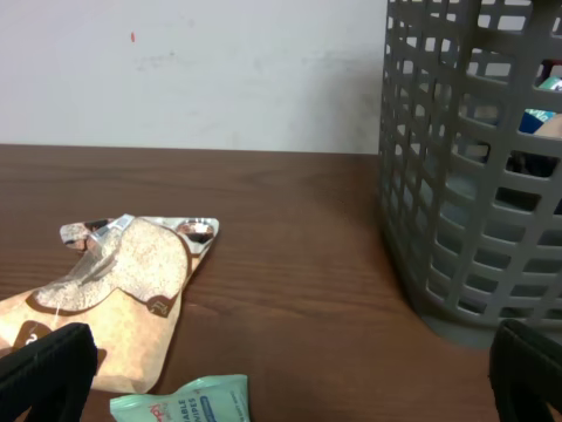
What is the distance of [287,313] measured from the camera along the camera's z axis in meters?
0.327

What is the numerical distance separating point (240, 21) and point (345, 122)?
209 millimetres

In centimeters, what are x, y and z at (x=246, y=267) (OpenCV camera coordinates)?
(-3.4, 5.6, 37.6)

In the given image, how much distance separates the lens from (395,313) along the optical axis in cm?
33.1

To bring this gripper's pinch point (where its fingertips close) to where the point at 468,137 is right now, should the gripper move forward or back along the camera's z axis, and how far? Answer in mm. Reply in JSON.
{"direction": "forward", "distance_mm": 118}

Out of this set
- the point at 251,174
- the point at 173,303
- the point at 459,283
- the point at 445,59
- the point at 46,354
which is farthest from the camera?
the point at 251,174

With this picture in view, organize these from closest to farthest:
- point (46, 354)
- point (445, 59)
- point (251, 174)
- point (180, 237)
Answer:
point (46, 354) < point (445, 59) < point (180, 237) < point (251, 174)

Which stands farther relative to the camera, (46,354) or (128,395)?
(128,395)

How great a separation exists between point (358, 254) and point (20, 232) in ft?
1.212

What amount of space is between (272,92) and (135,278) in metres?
0.353

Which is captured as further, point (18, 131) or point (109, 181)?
point (18, 131)

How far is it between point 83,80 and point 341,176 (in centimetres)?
40.7

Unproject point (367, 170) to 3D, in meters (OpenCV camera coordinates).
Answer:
(0.127, -0.060, 0.568)

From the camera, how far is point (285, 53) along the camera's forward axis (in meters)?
0.533

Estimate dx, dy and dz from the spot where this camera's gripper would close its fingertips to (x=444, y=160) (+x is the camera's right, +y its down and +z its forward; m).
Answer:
(0.104, -0.066, 0.143)

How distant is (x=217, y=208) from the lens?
1.537 ft

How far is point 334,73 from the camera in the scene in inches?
21.55

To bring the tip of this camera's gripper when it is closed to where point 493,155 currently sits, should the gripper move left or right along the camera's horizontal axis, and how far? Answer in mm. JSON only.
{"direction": "right", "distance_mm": 117}

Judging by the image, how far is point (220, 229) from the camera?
0.430 meters

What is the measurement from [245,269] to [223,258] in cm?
2.9

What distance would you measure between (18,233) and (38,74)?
0.279 metres

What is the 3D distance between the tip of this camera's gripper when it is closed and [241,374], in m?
0.201

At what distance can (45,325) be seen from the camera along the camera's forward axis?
0.271m

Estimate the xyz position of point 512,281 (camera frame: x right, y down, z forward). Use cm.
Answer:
(14.9, 4.6, 24.5)

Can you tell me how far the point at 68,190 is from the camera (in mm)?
494

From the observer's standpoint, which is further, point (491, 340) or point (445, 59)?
point (491, 340)

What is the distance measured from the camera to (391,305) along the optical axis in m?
0.339
